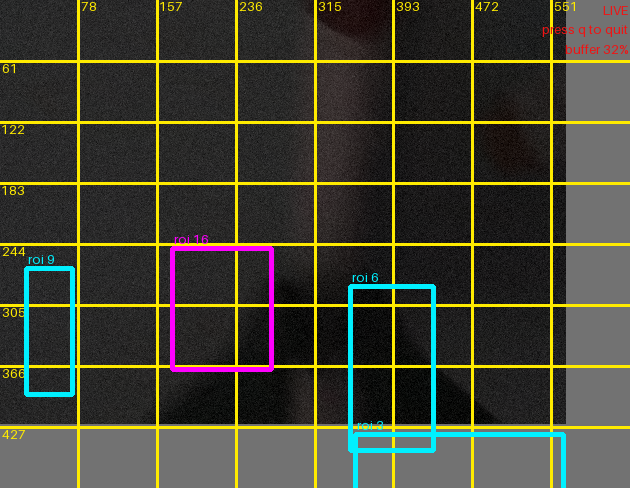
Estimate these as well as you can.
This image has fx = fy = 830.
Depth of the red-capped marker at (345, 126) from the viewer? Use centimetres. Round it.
around 12 centimeters

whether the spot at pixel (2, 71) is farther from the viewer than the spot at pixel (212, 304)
no

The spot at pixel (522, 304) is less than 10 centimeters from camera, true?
no

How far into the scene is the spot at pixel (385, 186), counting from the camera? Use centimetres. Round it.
around 14 centimeters

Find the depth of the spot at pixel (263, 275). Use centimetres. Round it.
around 16 centimeters

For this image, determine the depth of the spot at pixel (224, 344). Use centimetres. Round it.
around 17 centimeters

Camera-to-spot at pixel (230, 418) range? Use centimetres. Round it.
around 9 centimeters

